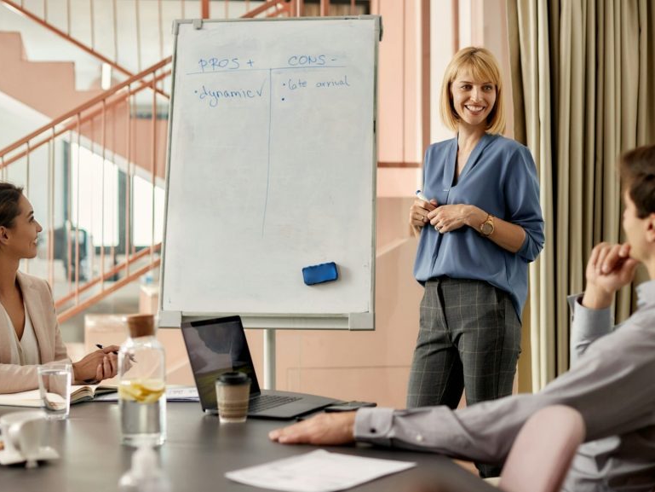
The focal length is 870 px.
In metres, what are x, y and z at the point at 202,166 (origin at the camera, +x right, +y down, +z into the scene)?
(-0.39, -0.25, 2.70)

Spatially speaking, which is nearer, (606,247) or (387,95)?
(606,247)

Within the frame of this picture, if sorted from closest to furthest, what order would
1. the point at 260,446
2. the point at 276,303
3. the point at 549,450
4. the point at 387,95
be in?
the point at 549,450 < the point at 260,446 < the point at 276,303 < the point at 387,95

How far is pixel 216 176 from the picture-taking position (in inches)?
106

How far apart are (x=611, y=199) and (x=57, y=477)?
2561mm

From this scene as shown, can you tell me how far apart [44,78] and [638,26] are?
3.67m

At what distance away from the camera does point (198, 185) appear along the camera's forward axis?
8.85 feet

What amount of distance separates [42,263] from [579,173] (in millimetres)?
3343

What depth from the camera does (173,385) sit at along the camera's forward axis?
7.12ft

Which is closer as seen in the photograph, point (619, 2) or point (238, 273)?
point (238, 273)

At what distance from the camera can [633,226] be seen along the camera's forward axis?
4.72ft

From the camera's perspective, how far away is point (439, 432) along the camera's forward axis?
4.56 feet

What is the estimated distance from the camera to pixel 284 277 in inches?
103

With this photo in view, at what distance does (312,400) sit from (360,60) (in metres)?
1.22

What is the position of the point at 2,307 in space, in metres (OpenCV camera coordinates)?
(-0.86, 0.16, 2.28)

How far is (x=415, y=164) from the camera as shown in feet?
13.4

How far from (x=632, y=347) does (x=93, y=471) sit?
2.76 ft

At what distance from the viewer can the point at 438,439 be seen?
1391mm

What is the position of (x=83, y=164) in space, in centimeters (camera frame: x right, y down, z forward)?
(-144, -48, 509)

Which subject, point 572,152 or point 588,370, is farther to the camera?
point 572,152

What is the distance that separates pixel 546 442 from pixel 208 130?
5.82 ft

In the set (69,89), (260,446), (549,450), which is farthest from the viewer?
(69,89)

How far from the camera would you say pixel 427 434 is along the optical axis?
1401 mm
